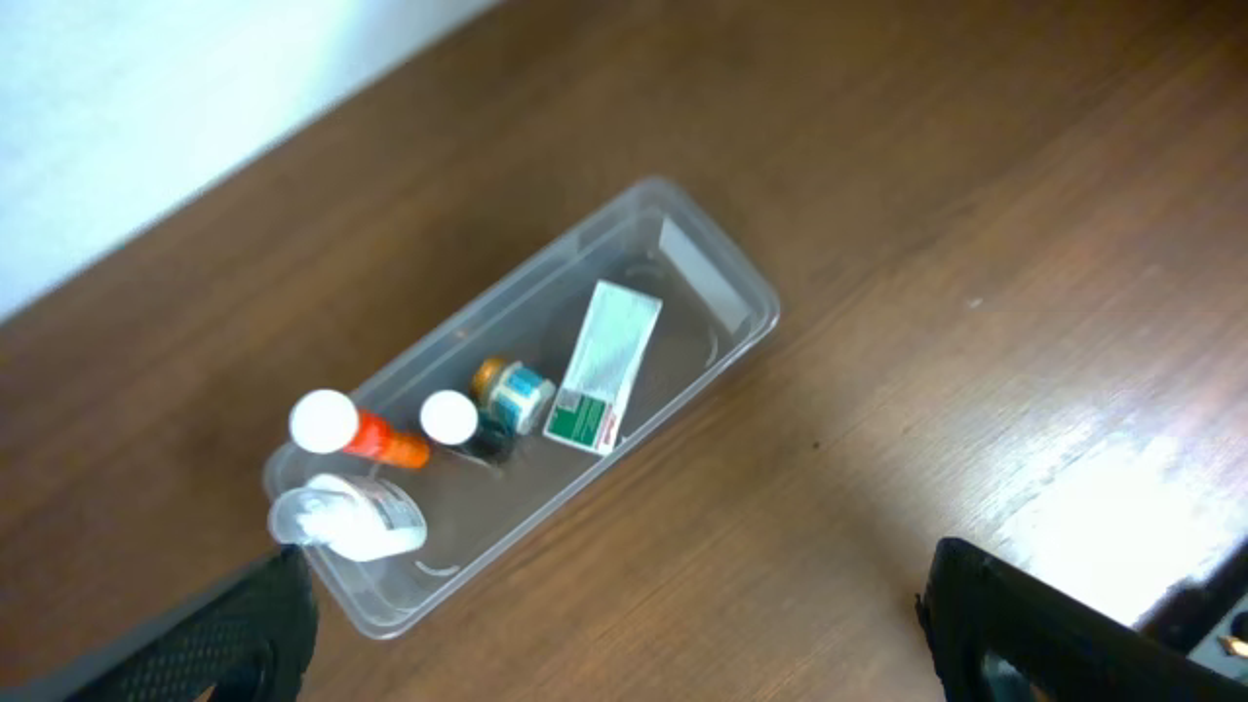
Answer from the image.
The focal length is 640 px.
Euclidean the green-and-white box located at 591,400–the container located at 648,244 (cm):
13.1
length (the green-and-white box) (cm):
12.2
true width of the green-and-white box (cm):
4.8
the container located at 648,244 observed depth (cm):
49.4
